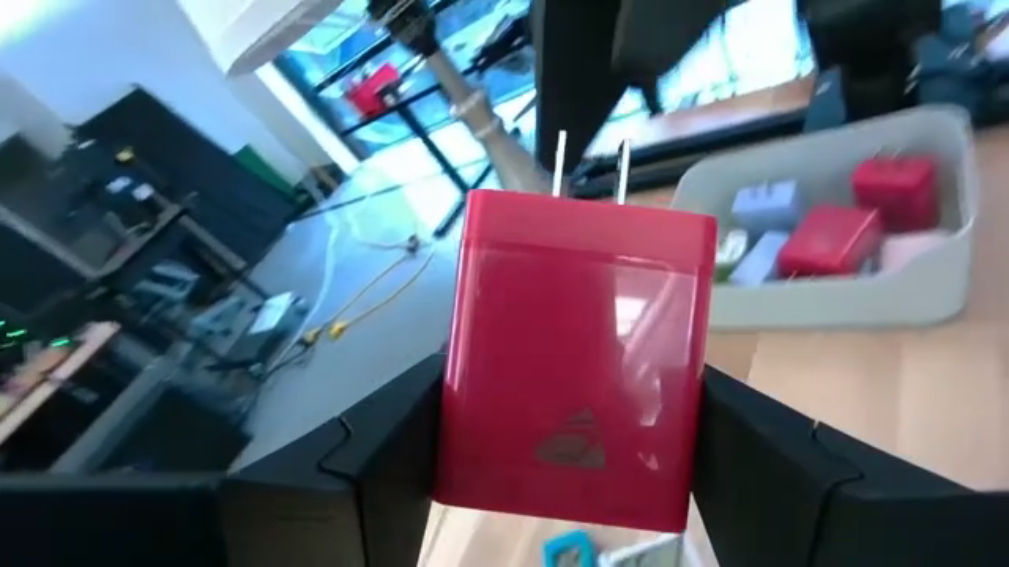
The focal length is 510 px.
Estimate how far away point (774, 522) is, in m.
0.068
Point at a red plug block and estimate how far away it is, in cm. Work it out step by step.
Location: (576, 370)
Opposite edges: (556, 518), (595, 202)
Apparent size = sqrt((595 - 556)^2 + (518 - 202)^2) = 318 px
Physical size ≈ 5.5 cm
Depth = focal length * physical size / apparent size = 510 * 5.5 / 318 = 8.8 cm
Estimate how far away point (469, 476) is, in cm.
8.9
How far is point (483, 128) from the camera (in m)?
0.428
